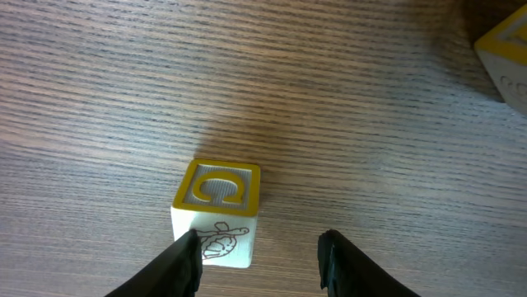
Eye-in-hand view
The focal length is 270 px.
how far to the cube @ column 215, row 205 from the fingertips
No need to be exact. 2 centimetres.
